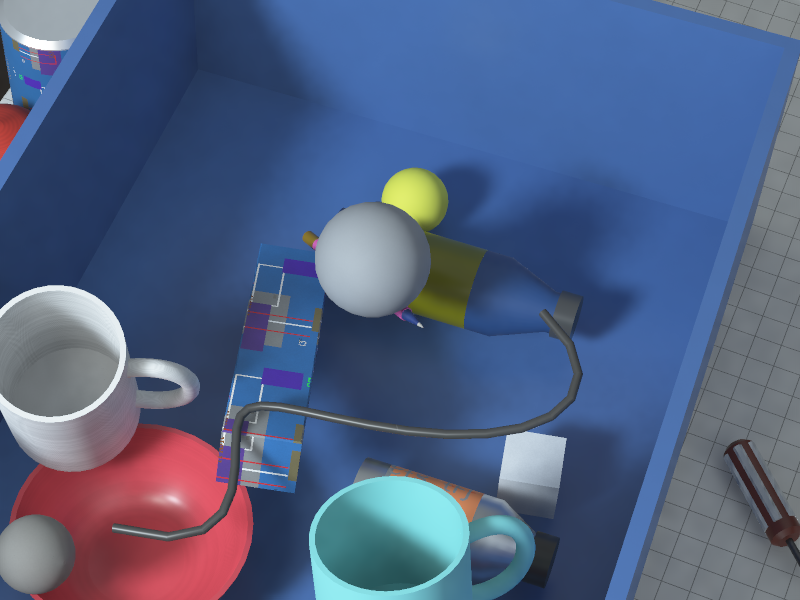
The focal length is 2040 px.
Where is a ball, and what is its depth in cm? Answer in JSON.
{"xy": [36, 554], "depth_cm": 108.2}
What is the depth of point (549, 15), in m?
1.25
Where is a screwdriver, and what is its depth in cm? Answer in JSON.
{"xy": [763, 494], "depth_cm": 119.6}
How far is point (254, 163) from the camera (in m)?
1.35
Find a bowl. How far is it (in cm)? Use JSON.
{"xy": [151, 497], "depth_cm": 119.1}
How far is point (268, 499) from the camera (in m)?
1.20
